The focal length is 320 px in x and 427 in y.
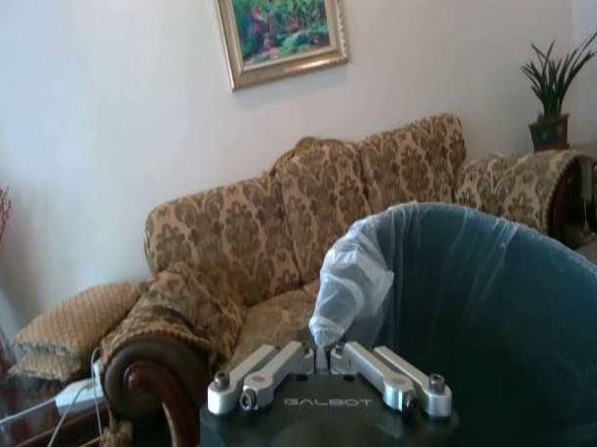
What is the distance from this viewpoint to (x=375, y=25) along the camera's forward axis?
2260 mm

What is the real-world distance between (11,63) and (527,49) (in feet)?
11.766

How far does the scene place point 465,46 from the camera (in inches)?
97.44

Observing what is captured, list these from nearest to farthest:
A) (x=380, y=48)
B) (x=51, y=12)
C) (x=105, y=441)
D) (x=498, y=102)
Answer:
(x=105, y=441) < (x=51, y=12) < (x=380, y=48) < (x=498, y=102)

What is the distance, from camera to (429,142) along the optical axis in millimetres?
2046

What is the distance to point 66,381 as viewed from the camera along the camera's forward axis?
1341mm

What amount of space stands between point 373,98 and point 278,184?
919 mm

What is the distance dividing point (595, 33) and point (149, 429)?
372.5 cm

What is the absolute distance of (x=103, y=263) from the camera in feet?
6.046

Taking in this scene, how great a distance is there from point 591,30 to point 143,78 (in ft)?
11.597

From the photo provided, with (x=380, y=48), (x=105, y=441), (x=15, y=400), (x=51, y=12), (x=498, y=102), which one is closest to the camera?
(x=105, y=441)

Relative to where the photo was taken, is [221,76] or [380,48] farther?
[380,48]

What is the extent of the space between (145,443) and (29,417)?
468mm

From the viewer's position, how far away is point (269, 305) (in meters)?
1.640

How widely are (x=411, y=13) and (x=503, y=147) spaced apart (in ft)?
3.633

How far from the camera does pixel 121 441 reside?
1106 millimetres

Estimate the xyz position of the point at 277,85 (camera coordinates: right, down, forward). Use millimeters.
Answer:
(-134, -677, 2095)

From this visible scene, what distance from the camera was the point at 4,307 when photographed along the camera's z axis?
1722 mm

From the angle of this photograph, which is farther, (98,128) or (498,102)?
(498,102)

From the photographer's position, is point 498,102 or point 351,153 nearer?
point 351,153

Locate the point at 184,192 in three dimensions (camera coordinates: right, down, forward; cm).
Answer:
(-68.4, -14.2, 194.2)

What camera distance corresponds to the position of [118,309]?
149.8 cm

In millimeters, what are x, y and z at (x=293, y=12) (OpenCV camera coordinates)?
(-32, -1027, 2083)
